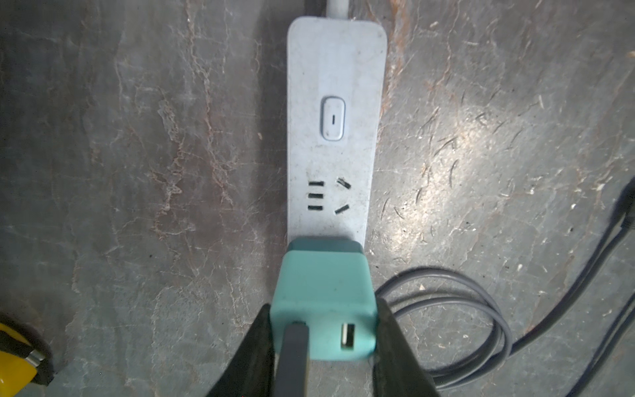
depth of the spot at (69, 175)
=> 0.132 meters.
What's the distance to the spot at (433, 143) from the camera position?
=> 0.137 meters.
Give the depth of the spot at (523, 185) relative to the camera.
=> 0.149 meters.
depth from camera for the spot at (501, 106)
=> 0.132 meters.
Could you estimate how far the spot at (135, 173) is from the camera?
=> 0.134 meters.
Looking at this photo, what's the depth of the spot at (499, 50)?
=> 0.123 meters.
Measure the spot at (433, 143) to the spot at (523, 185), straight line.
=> 0.072 meters.
